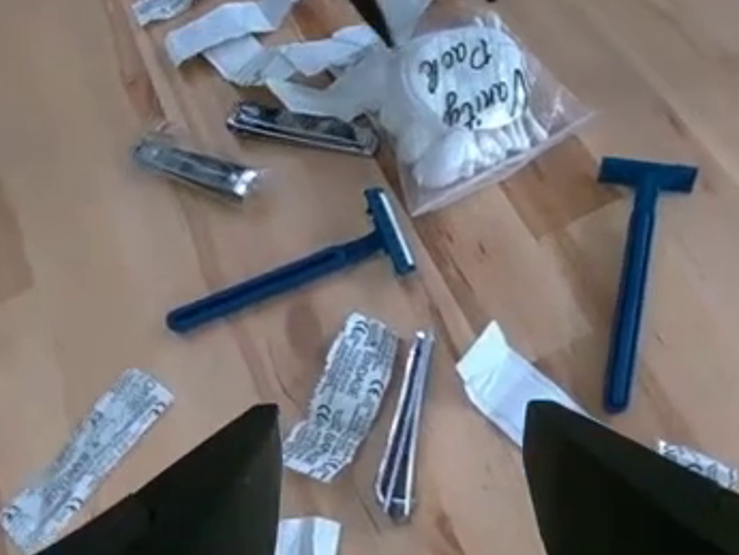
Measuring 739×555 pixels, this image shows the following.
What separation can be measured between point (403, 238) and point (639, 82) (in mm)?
139

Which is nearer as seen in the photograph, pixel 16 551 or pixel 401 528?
pixel 401 528

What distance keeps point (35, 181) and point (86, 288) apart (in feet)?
0.27

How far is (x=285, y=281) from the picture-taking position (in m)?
0.31

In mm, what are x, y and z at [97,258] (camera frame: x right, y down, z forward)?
(-137, -10, 346)

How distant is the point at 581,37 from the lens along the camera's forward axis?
1.168 ft

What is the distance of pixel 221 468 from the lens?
0.08 m

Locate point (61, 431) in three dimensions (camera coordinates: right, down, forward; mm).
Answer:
(-139, 70, 306)

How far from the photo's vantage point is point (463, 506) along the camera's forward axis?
10.38 inches

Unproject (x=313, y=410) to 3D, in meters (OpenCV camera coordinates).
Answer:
(-0.023, 0.055, 0.287)

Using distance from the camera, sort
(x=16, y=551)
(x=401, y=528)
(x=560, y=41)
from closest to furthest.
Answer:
(x=401, y=528) < (x=16, y=551) < (x=560, y=41)

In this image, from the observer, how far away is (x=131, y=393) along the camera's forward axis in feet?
1.01

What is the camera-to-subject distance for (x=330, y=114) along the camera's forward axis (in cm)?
35.1

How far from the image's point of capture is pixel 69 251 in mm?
351

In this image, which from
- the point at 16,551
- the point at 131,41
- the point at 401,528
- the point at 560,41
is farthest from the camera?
the point at 131,41

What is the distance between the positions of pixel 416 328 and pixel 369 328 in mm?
20

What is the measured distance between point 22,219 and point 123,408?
132mm

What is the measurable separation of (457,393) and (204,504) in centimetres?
22.2

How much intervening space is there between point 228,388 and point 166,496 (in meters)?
0.24

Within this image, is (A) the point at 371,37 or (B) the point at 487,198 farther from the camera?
(A) the point at 371,37

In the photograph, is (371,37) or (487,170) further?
(371,37)

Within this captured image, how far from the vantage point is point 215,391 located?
0.30m

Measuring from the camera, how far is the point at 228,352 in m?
0.31
